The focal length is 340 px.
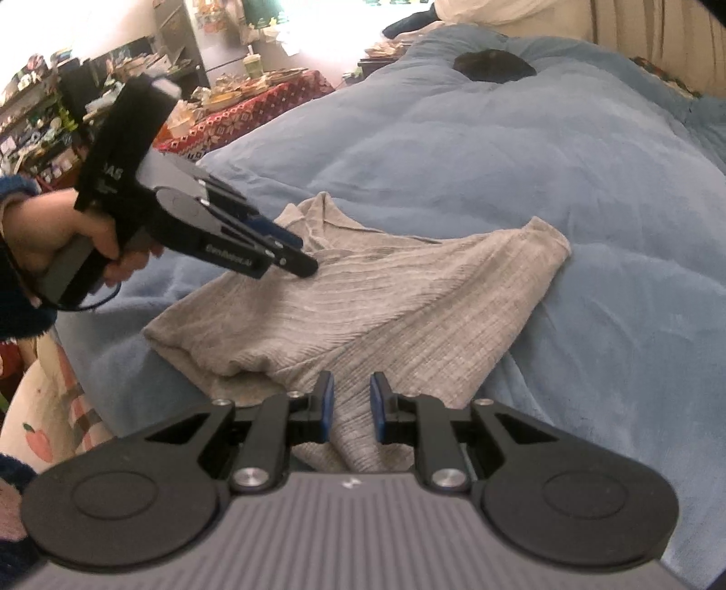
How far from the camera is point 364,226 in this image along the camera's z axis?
0.334m

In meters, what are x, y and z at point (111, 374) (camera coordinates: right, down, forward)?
(-0.212, 0.064, 0.228)

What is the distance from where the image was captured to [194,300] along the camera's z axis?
244 mm

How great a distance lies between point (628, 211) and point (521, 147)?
198mm

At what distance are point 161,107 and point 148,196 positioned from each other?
5.4cm

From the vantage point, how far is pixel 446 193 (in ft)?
1.153

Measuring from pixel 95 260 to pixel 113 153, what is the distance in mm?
75

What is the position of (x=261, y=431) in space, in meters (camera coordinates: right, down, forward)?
(-0.023, 0.031, 0.072)

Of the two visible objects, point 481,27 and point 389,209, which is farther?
point 481,27

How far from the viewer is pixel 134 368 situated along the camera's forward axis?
0.229 meters

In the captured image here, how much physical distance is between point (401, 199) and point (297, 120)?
1.262 ft

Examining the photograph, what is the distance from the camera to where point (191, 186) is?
0.206 metres

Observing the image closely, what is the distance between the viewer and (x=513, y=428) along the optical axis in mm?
76

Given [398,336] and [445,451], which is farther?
[398,336]

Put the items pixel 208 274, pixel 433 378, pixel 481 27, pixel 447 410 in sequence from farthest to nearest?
pixel 481 27, pixel 208 274, pixel 433 378, pixel 447 410

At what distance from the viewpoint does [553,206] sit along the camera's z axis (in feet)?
0.963

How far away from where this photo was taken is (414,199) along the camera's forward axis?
358 millimetres

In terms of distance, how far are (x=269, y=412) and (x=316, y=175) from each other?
41.7 centimetres

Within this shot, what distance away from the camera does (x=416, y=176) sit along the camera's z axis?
0.391 meters

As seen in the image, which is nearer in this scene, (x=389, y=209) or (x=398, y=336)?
(x=398, y=336)

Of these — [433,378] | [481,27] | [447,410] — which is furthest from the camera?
[481,27]

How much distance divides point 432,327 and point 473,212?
0.193m

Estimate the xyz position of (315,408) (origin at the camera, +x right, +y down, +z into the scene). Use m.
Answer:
(-0.013, 0.033, 0.097)
